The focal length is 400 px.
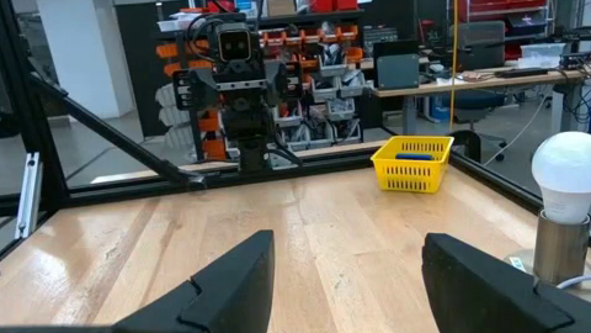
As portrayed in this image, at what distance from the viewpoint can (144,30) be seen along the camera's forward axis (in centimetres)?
373.1

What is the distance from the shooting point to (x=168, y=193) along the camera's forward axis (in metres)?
0.74

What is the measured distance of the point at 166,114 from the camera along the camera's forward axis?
275.4 cm

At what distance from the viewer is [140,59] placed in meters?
3.80

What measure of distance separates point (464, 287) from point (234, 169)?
0.73 meters

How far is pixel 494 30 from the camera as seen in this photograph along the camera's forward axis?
10.581 feet

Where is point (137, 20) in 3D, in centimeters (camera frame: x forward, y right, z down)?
(372.0, -144.6, -133.4)

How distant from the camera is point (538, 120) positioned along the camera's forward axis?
3.87 m

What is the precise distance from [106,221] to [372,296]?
0.46 metres

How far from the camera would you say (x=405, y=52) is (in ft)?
7.18

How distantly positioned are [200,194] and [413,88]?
5.905 ft

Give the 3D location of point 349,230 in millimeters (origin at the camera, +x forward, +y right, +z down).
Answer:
(531, 72, 85)

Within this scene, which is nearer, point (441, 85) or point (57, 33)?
point (441, 85)

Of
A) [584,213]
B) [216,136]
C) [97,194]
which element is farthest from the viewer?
[216,136]

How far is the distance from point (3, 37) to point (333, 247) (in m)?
0.60

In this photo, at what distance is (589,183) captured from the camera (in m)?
0.31

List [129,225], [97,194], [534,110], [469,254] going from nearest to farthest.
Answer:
[469,254], [129,225], [97,194], [534,110]

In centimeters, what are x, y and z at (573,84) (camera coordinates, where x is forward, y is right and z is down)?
(254.7, 181.5, -53.5)

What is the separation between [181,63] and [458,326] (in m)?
2.72

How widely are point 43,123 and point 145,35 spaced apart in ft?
11.16

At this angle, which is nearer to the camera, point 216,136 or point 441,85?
point 441,85

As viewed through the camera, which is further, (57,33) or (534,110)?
(57,33)

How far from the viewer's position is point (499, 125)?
3796mm
